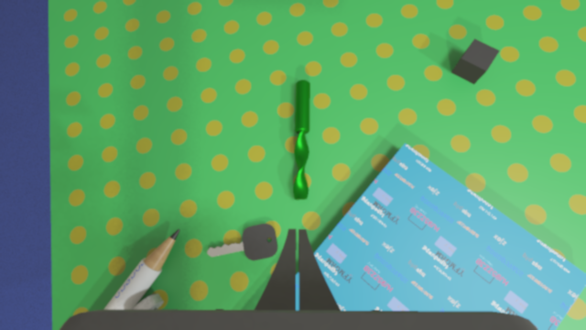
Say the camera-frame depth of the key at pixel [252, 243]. 24 cm
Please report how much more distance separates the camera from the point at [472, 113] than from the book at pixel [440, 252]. 4 cm
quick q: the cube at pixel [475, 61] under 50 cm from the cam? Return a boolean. true
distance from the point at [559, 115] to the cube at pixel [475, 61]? 8 cm
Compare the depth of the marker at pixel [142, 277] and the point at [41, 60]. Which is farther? the point at [41, 60]
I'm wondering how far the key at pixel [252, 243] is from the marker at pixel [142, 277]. 9 cm
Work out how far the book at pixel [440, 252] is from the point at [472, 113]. 12 cm
